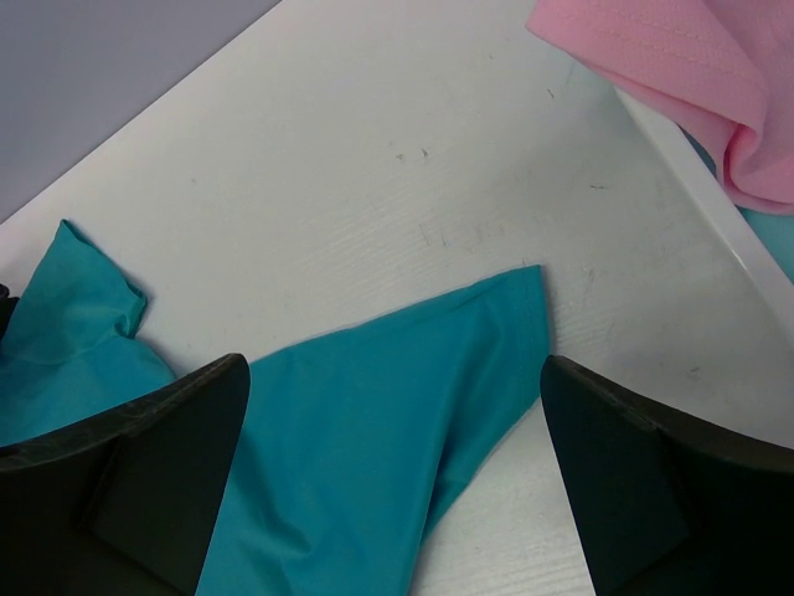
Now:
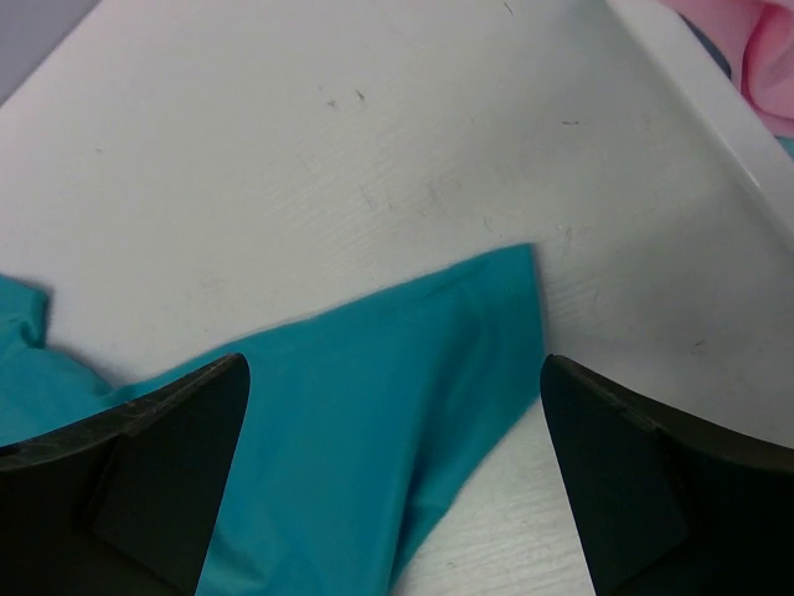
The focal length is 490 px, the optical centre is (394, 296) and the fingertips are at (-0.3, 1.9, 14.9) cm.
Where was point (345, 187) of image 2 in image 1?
[406, 225]
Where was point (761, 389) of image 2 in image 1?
[743, 410]
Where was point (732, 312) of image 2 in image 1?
[721, 347]
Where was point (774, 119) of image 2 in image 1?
[752, 199]
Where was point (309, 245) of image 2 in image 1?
[371, 270]
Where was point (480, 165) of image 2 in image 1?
[521, 215]
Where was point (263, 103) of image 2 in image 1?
[342, 152]
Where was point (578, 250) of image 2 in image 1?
[599, 288]
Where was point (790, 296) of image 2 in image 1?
[767, 337]
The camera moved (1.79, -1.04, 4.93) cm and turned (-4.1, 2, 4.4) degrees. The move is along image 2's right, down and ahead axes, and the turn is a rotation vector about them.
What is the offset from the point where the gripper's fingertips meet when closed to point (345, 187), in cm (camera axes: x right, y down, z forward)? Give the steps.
Match in image 1: (406, 225)
Lens distortion: small
With the camera's turn undone = (406, 225) rotated by (4.1, -2, -4.4) degrees = (382, 189)
Parallax in x = 382 - 345 = 37 px
Pixels from centre = 382 - 394 = -12 px
Depth = (focal length · move right - pixels from centre · move ahead) / parallax = (490 · 1.79 - (-12) · 4.93) / 37 = (877.1 - (-59.16)) / 37 = 936.26 / 37 = 25.3 cm
Right of the camera = (x - centre x) · depth / focal length = (345 - 394) · 25.3 / 490 = -2.5 cm
Down from the camera = (y - centre y) · depth / focal length = (187 - 296) · 25.3 / 490 = -5.6 cm
Offset = (right, down, depth) - fingertips = (-2.5, -5.6, 25.3) - (-0.3, 1.9, 14.9) = (-2.2, -7.5, 10.4) cm
Between the fingers? no
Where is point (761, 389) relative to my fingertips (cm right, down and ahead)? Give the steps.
Match in image 1: (743, 410)
Lens distortion: small
With the camera's turn undone = (743, 410) rotated by (4.1, -2, -4.4) degrees = (720, 346)
Parallax in y = 346 - 389 = -43 px
Pixels from centre = 346 - 296 = 50 px
Depth = (focal length · move down - pixels from centre · move ahead) / parallax = (490 · (-1.04) - 50 · 4.93) / (-43) = (-509.6 - 246.5) / (-43) = -756.1 / (-43) = 17.6 cm
Right of the camera ≈ 13.4 cm
Down from the camera ≈ 3.4 cm
Offset = (right, down, depth) - fingertips = (13.4, 3.4, 17.6) - (-0.3, 1.9, 14.9) = (13.7, 1.5, 2.7) cm
Between the fingers? no
